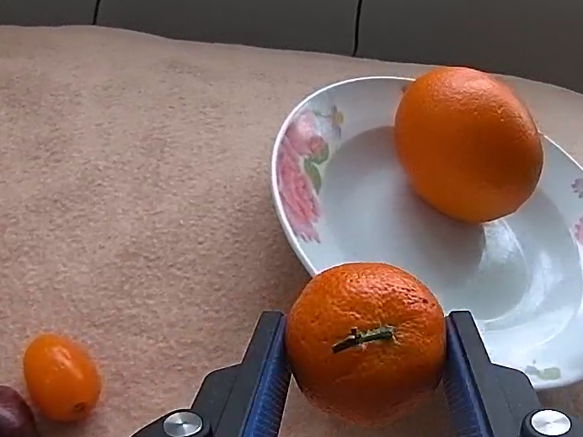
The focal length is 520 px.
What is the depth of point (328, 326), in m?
0.102
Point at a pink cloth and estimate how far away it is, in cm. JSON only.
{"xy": [40, 156], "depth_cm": 19.7}
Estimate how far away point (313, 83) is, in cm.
30.4
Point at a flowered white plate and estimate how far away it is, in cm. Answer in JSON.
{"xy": [529, 299], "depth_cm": 22.8}
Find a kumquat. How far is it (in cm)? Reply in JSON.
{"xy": [61, 376], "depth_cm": 12.6}
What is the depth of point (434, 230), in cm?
24.3
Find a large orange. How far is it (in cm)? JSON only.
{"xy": [468, 143], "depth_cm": 21.4}
